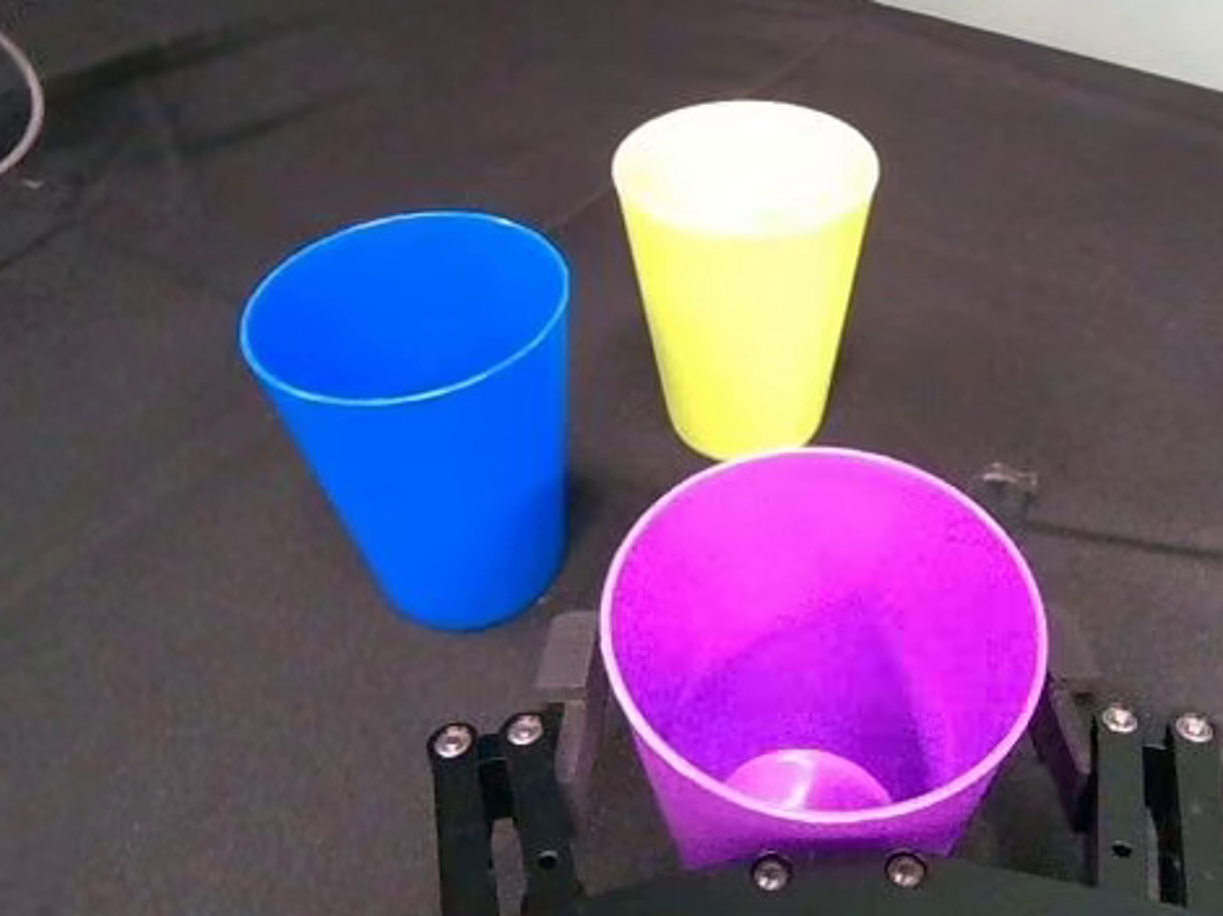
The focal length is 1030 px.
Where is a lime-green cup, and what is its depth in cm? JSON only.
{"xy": [742, 271], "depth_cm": 22.8}
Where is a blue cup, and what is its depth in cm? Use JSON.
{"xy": [417, 409], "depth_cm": 18.2}
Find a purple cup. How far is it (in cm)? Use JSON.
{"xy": [820, 638], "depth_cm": 18.4}
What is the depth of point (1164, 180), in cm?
39.9
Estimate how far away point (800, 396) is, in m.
0.27
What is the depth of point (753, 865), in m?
0.12
